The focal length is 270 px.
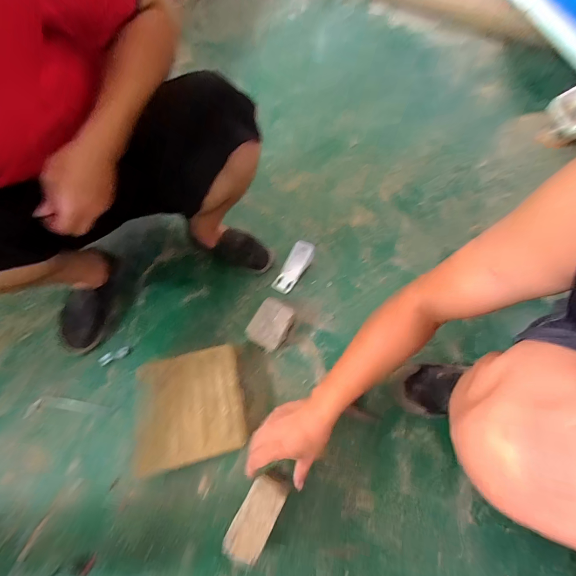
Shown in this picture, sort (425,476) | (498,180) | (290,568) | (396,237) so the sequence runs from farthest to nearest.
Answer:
(498,180) > (396,237) > (425,476) > (290,568)

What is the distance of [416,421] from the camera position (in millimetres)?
554

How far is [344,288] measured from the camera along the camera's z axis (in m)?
0.72

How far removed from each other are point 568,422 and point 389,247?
0.64 metres

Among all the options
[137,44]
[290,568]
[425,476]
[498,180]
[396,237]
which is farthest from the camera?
[498,180]

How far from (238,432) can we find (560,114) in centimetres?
145.4

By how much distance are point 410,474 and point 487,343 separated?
353mm

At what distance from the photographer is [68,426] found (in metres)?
0.55

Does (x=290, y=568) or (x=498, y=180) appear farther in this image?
(x=498, y=180)

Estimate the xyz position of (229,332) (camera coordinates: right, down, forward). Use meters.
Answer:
(-0.139, 0.107, 0.646)

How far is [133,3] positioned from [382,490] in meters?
0.86

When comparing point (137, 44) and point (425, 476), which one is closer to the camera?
point (137, 44)

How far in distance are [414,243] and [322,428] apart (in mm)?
594

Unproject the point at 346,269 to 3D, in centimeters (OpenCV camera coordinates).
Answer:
(16.3, -5.2, 74.7)

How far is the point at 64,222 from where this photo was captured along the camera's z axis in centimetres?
38.4

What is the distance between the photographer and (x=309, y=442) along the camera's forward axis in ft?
1.29

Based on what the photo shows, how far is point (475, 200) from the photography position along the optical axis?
87.9 cm

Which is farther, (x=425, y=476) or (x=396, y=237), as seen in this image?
(x=396, y=237)

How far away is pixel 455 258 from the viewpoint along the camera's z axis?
35.2 cm

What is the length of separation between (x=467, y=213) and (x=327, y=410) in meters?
0.80

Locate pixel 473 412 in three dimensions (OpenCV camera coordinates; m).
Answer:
(0.153, 0.102, 0.223)

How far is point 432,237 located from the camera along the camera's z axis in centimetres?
79.4

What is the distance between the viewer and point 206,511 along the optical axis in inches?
18.90
